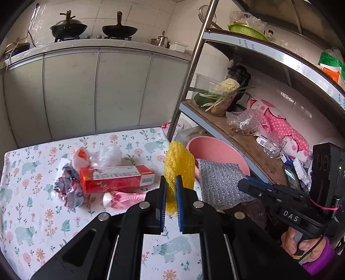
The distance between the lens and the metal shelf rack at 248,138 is 49.5 cm.
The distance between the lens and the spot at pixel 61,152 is 24.0 cm.
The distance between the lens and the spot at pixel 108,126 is 100.2 cm.
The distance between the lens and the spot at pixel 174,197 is 11.5 cm.
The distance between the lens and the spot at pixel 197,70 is 99.0 cm.
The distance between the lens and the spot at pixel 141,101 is 102.9 cm.
